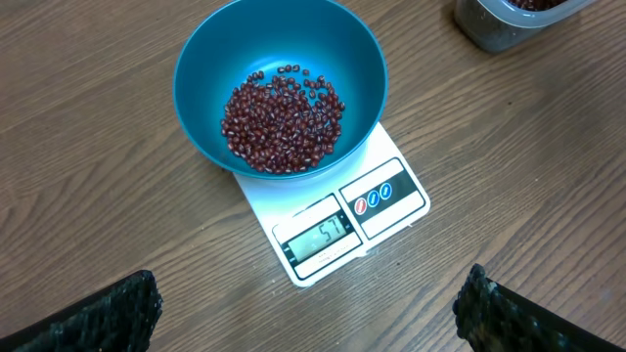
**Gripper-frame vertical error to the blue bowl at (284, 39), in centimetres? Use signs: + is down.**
-5.6

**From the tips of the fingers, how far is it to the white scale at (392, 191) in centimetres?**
22.5

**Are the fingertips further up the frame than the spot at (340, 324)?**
yes

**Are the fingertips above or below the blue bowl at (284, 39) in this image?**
below

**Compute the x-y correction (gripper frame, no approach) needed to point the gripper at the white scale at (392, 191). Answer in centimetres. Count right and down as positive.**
(7.6, 7.5)

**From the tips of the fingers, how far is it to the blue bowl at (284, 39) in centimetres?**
26.6

